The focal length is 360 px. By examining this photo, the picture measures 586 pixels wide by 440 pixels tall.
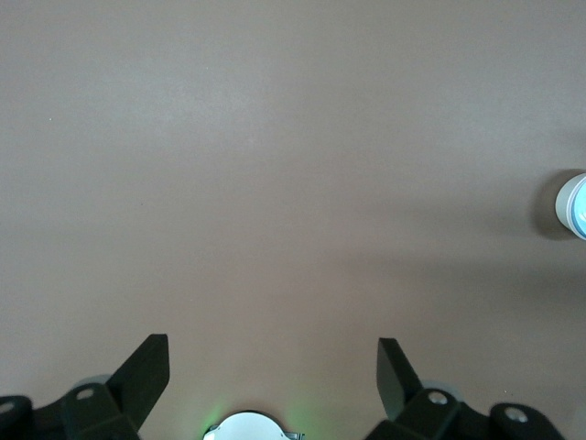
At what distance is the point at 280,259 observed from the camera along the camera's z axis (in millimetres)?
638

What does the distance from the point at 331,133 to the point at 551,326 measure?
53.1cm

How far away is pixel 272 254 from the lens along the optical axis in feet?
2.090

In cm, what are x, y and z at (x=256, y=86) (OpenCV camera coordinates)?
(-6.4, -22.4, 57.9)

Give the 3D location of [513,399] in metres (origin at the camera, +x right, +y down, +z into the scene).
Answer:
(0.415, 0.335, 0.672)

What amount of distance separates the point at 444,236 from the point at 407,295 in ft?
0.410

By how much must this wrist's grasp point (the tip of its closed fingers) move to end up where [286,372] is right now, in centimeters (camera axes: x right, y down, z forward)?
(-0.9, 22.5, 52.0)

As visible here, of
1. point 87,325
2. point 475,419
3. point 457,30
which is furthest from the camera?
point 87,325

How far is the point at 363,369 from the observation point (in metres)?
0.676

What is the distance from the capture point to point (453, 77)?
56.4 centimetres

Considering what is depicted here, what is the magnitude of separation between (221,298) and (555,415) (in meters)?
0.675

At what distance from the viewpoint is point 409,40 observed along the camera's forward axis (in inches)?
21.86

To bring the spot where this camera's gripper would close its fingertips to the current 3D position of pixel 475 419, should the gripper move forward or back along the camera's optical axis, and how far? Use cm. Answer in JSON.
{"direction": "back", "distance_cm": 6.2}

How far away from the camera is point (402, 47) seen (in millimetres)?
558

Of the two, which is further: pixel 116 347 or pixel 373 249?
pixel 116 347

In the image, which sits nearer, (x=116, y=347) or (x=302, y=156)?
(x=302, y=156)

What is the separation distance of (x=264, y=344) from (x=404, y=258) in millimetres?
307

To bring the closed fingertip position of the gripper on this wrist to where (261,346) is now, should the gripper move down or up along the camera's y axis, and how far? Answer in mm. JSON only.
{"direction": "down", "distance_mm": 170}

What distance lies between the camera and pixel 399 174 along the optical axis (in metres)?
0.599

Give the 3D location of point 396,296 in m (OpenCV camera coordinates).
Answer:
(0.183, 0.132, 0.643)

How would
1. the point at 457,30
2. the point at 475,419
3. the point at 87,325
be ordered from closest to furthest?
the point at 475,419 → the point at 457,30 → the point at 87,325

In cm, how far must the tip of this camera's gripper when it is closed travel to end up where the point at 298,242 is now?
46.7

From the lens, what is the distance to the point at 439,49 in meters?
0.556

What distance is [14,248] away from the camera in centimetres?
65.7

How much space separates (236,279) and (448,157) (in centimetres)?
42.4

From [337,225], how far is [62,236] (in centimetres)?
50.2
